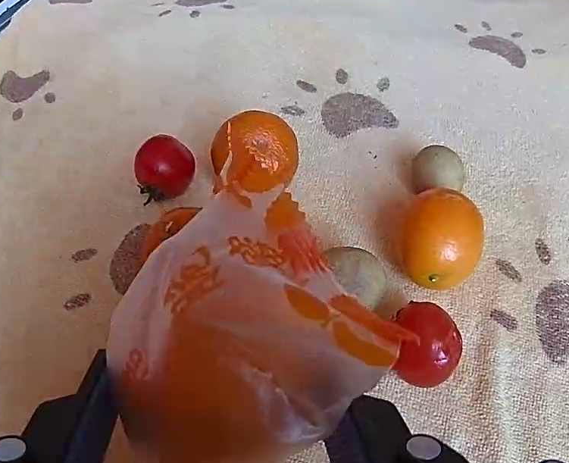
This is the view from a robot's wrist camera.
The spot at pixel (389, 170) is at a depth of 23.3 centimeters.
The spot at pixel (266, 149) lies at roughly 20.0 centimeters from the camera.
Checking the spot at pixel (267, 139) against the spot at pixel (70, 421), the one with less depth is the spot at pixel (70, 421).
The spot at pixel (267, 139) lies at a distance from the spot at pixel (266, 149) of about 0.5 centimeters.
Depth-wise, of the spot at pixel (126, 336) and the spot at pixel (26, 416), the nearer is the spot at pixel (126, 336).
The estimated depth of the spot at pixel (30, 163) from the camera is 24.1 centimeters.
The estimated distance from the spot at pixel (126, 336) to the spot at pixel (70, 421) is 2.2 centimeters.
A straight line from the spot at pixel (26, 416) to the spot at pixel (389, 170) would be 20.1 centimeters long.
